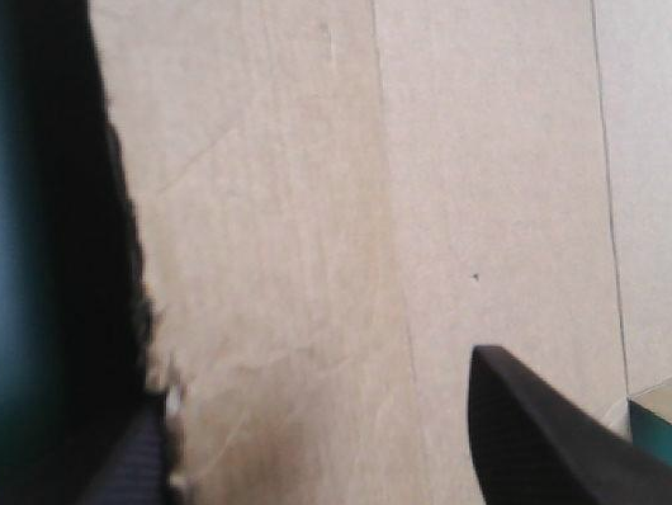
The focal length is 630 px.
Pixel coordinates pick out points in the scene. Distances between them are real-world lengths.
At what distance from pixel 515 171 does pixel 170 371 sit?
0.15 m

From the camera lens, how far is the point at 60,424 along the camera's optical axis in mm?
100

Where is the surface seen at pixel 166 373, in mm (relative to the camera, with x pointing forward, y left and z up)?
(104, 28, -20)

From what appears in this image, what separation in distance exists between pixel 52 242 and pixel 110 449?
3.5cm

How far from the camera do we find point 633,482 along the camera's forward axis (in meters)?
0.07

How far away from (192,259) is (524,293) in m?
0.14

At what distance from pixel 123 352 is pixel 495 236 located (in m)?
0.13

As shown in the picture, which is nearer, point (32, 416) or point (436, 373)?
point (32, 416)

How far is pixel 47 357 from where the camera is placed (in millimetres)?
99

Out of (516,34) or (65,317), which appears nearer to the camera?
(65,317)

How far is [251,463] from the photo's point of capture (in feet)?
0.39

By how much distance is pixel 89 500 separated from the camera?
2.86 inches

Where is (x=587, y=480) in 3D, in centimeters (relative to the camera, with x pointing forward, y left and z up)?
(7.5, -2.9, -2.6)

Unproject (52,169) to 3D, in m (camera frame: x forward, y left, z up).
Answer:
(0.098, 0.045, 0.013)

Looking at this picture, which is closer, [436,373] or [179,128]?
[179,128]

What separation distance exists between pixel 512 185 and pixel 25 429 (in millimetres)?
164

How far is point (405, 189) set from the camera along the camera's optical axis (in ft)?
0.56

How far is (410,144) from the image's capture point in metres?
0.17

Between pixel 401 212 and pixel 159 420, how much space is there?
9.1 cm

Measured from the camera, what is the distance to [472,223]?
19.5 cm

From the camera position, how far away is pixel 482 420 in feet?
0.36
